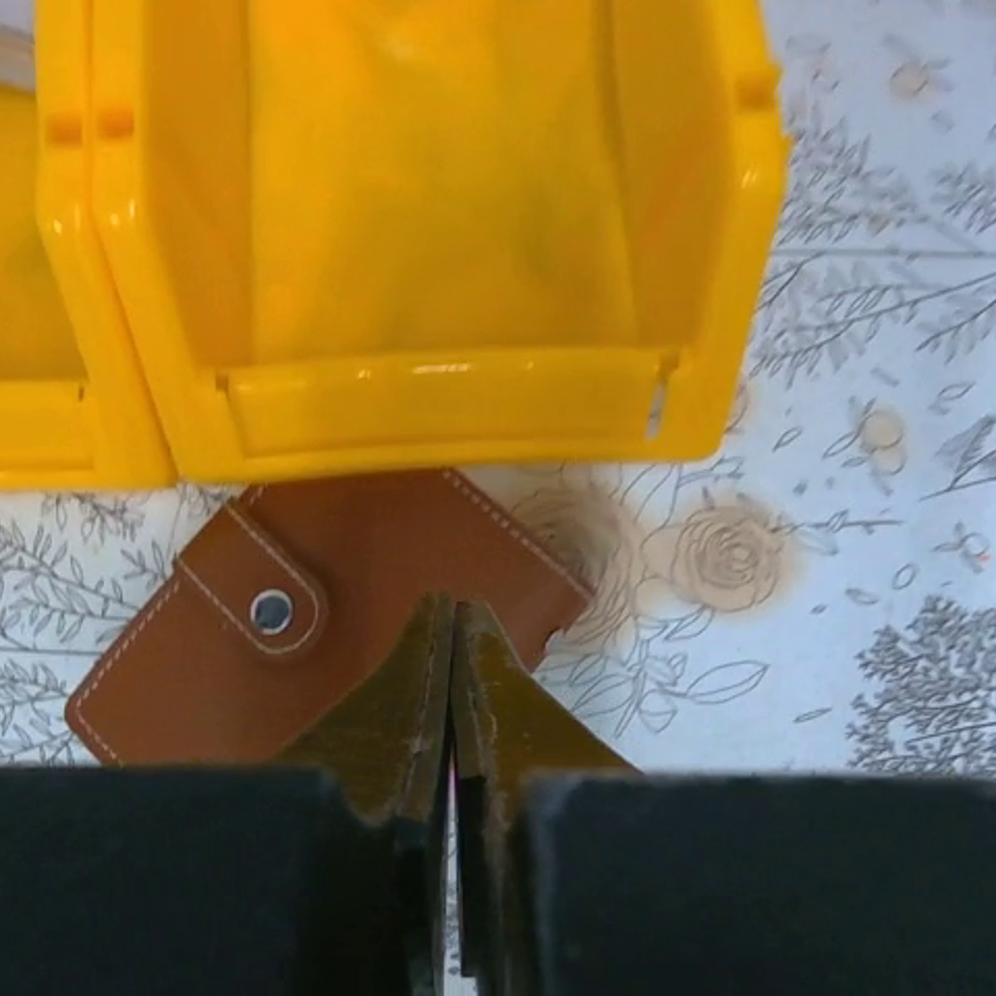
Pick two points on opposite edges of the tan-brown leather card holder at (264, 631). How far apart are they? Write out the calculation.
Actual size ≈ 10.9 cm
Opposite edges: (80, 686), (525, 532)
Size in pixels = √((525 - 80)² + (686 - 532)²) = 471 px
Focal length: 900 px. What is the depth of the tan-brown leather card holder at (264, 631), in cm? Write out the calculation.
Distance = focal length · actual size / size in pixels = 900 · 10.9 / 471 = 20.8 cm
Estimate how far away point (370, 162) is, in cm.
23.6
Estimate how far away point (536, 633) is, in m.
0.206
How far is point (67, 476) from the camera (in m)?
0.195
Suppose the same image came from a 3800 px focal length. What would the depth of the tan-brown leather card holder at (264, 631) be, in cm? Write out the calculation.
Distance = focal length · actual size / size in pixels = 3800 · 10.9 / 471 = 87.9 cm
